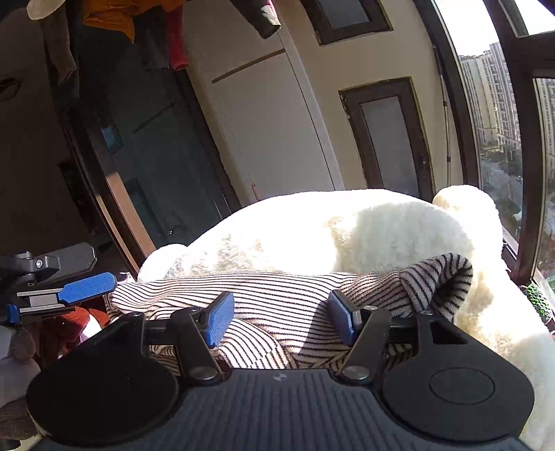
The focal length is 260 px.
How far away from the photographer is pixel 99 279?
190 mm

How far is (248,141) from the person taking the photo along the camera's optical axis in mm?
1540

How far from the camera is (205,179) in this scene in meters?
1.594

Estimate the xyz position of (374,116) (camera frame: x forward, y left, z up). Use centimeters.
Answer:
(133.2, -55.4, 70.6)

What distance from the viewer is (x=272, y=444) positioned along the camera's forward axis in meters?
0.038

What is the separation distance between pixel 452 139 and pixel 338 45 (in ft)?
2.855

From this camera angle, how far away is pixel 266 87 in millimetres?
1352

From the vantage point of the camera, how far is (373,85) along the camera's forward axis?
123.2cm

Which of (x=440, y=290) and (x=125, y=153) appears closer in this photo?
(x=440, y=290)

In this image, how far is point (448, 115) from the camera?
1159 millimetres

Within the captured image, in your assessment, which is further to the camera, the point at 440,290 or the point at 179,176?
the point at 179,176

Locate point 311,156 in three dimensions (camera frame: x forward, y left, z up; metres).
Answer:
(1.503, -0.193, 0.480)

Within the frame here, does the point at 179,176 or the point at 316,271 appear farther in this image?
the point at 179,176

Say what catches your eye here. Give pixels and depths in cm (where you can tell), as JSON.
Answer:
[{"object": "striped garment", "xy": [277, 295]}, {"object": "white plush toy", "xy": [364, 226], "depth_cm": 22.8}]

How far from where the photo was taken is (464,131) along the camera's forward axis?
114.0 centimetres

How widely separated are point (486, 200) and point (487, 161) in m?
1.327

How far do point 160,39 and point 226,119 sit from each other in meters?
0.831

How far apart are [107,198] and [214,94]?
983 mm
